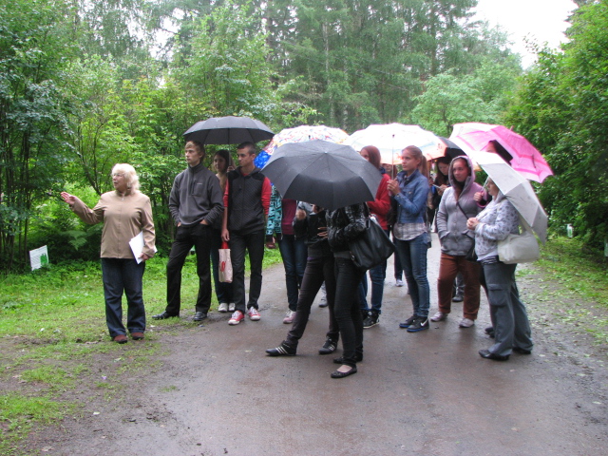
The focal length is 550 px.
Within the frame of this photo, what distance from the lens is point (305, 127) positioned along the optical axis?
7.93 m

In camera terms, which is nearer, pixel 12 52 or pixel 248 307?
pixel 248 307

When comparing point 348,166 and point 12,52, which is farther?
point 12,52

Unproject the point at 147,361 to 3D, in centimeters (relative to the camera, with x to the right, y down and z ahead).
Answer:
(-150, 128, 532)

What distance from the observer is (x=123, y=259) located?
597cm

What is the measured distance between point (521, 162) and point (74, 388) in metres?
5.39

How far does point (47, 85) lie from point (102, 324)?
5367mm

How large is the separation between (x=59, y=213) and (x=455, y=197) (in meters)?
9.33

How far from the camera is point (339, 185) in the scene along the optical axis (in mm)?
4805

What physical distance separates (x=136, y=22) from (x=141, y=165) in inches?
812

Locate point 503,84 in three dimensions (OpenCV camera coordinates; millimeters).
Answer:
(11766, -8508, 32750)

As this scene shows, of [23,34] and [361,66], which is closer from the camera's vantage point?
[23,34]

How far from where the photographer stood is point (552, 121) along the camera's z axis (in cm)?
1259

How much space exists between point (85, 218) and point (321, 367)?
2921 mm

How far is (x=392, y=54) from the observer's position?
3631cm

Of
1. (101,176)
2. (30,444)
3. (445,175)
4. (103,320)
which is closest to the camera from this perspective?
(30,444)

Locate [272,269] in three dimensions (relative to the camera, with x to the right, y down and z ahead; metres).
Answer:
(-0.69, 0.90, 12.02)

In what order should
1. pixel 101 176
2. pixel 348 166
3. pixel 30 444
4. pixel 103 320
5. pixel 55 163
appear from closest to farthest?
pixel 30 444, pixel 348 166, pixel 103 320, pixel 55 163, pixel 101 176

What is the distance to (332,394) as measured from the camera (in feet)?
15.0

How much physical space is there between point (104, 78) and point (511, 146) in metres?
9.96

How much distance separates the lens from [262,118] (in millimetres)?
15172

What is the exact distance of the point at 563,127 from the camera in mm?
12391

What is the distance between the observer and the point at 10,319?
24.9ft
